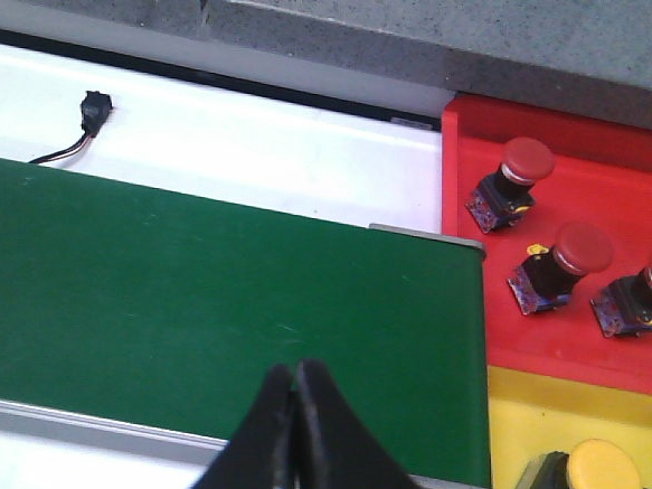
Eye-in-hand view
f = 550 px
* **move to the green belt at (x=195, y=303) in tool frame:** Left: 2.3 in; down: 2.6 in; forward: 7.5 in
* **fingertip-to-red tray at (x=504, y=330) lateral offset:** Right: 6.0 in
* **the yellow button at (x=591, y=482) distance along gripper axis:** 4.9 in
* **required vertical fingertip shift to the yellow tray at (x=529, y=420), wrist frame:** Down: 6.4 in
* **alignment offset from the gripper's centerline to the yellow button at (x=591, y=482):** Right: 5.8 in; down: 5.3 in
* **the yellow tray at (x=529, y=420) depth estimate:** 14.7 in
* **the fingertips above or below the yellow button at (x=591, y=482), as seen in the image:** Above
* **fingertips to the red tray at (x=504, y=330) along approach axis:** 10.4 in
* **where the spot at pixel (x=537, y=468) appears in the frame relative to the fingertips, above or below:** Below
